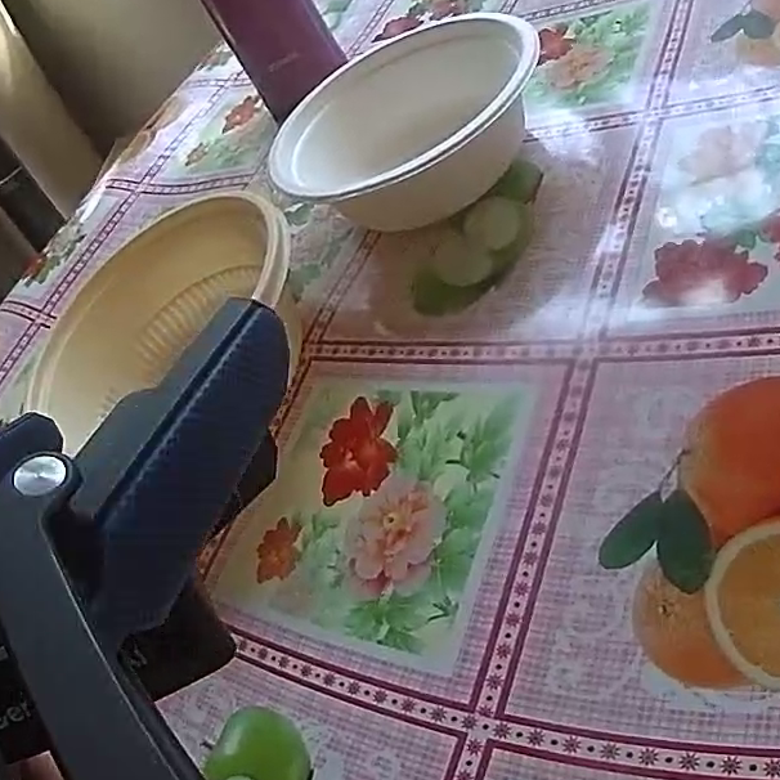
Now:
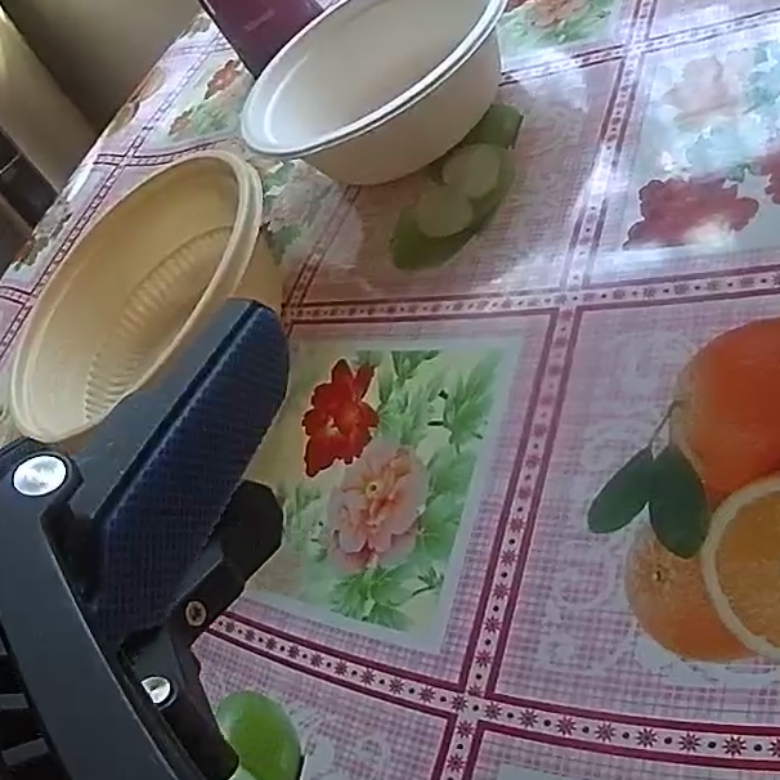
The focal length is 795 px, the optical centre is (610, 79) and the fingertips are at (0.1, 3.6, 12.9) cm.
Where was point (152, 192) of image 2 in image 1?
[175, 225]
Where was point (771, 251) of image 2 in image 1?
[778, 314]
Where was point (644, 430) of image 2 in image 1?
[653, 476]
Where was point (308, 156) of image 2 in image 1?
[334, 201]
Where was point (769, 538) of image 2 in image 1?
[768, 577]
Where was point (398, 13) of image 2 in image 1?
[425, 67]
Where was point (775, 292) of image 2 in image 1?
out of view
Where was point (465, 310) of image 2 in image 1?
[483, 356]
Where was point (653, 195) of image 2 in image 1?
[667, 256]
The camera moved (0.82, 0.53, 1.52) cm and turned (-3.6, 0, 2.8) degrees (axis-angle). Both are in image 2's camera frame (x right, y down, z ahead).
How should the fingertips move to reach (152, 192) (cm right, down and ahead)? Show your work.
Match in image 1: (175, 225)
Lens distortion: too large to triangulate
Depth ≈ 30.5 cm
Right of the camera ≈ -20.1 cm
Down from the camera ≈ 5.0 cm
From the fingertips = (right, down, depth) - fingertips = (-20.1, 5.0, 30.5) - (0.1, 3.6, 12.9) = (-20.2, 1.4, 17.6) cm
If I closed now, would that point be between the fingertips? no
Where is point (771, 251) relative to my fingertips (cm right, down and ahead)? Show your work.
Match in image 1: (778, 314)
Lens distortion: too large to triangulate
Depth ≈ 21.5 cm
Right of the camera ≈ 4.5 cm
Down from the camera ≈ 4.8 cm
From the fingertips = (right, down, depth) - fingertips = (4.5, 4.8, 21.5) - (0.1, 3.6, 12.9) = (4.4, 1.2, 8.6) cm
If I closed now, would that point be between the fingertips? no
